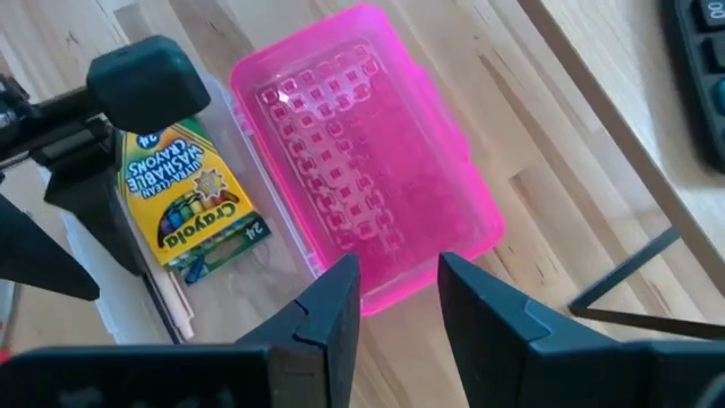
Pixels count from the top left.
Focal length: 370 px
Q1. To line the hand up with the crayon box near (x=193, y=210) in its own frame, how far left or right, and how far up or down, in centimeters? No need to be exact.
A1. Left: 13 cm, down: 4 cm

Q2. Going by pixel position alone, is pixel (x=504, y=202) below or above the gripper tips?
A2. Above

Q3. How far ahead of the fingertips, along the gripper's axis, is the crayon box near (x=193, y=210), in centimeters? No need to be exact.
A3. Approximately 14 cm

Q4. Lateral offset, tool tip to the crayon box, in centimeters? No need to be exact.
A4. Left: 13 cm

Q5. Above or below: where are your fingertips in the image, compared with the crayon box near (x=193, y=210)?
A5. Below

